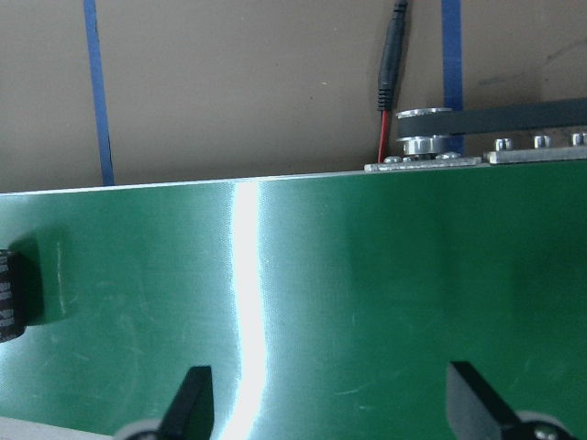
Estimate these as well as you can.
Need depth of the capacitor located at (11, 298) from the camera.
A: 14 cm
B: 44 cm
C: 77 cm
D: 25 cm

D

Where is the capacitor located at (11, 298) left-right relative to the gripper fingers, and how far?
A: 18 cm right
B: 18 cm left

B

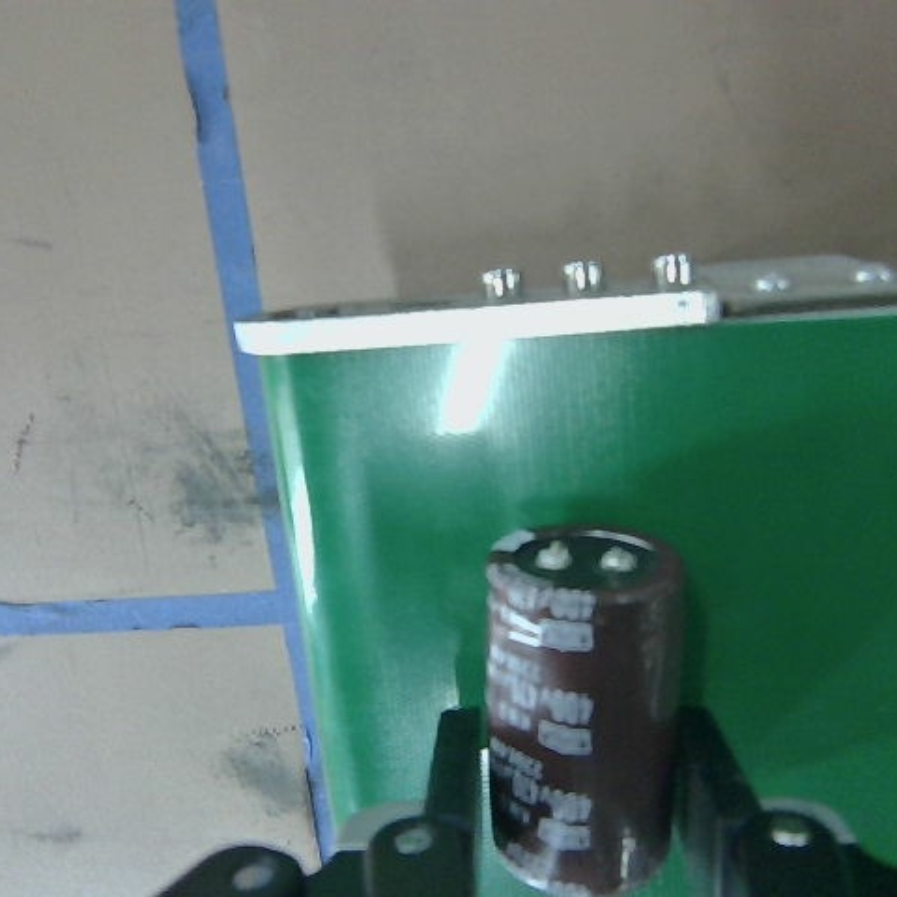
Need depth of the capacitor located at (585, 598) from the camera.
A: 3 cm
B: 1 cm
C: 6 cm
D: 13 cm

D

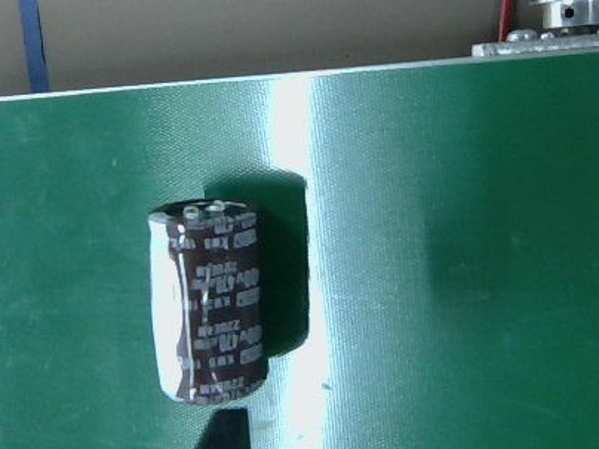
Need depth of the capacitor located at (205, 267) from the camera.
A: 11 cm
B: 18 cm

B

